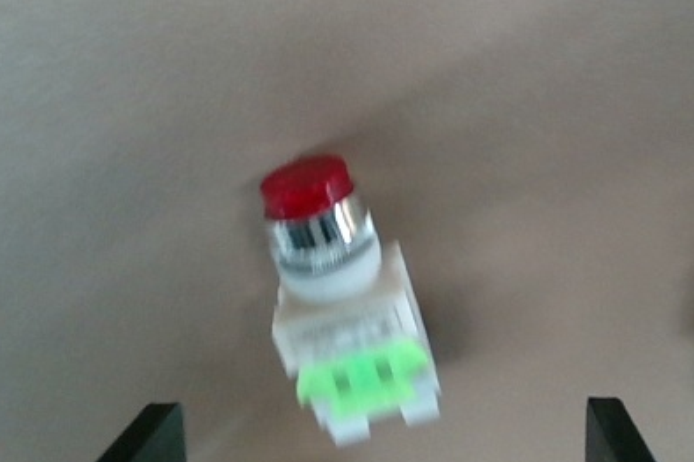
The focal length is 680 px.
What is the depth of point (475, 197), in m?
0.198
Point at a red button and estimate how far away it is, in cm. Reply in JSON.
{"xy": [299, 190], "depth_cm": 16.8}
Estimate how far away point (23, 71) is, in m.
0.171
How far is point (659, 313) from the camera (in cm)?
22.0
